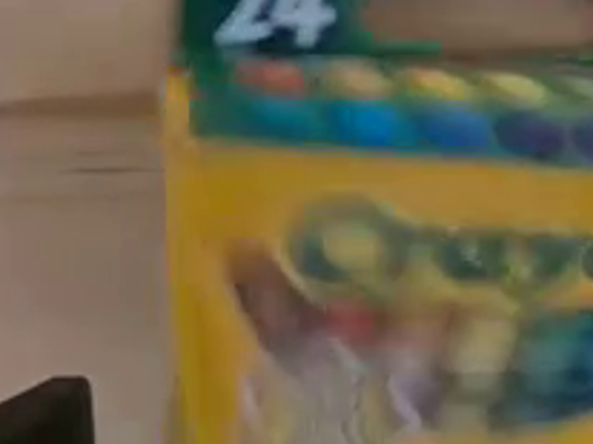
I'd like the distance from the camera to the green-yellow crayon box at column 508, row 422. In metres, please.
0.106
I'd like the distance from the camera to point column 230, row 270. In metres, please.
0.098
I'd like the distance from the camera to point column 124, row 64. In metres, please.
0.124
